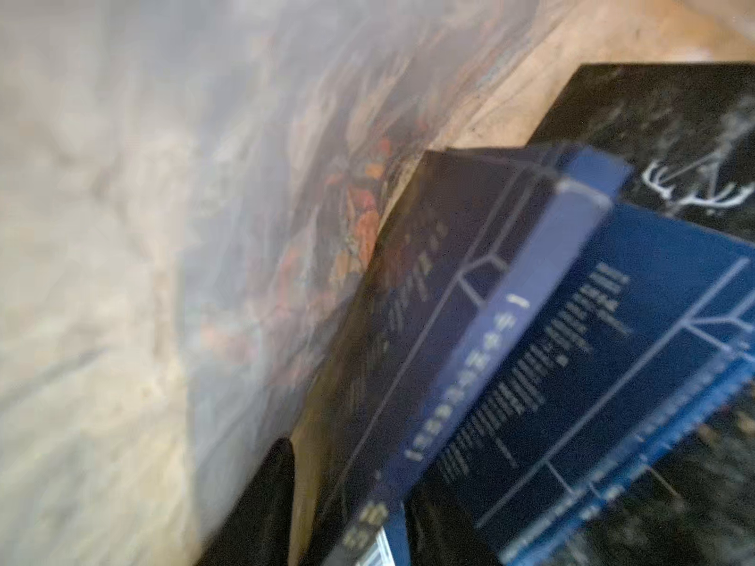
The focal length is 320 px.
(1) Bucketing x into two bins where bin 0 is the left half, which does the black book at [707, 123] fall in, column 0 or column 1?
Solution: column 1
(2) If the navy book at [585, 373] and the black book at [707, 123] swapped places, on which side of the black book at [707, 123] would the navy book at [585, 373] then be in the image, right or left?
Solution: right
